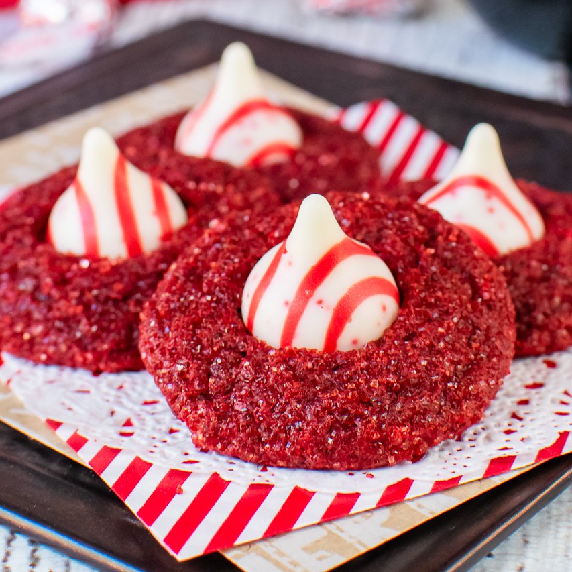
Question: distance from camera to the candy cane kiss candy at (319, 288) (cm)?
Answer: Approximately 32.1 cm.

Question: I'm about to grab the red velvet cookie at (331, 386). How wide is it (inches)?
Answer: Approximately 2.2 in.

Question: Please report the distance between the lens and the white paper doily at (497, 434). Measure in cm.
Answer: Approximately 32.0 cm.

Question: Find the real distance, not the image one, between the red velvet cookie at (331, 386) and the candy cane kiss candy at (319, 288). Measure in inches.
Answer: Approximately 0.6 in.

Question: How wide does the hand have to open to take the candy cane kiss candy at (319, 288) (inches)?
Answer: Approximately 0.9 in.

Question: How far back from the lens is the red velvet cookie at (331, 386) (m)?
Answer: Approximately 0.316 m.

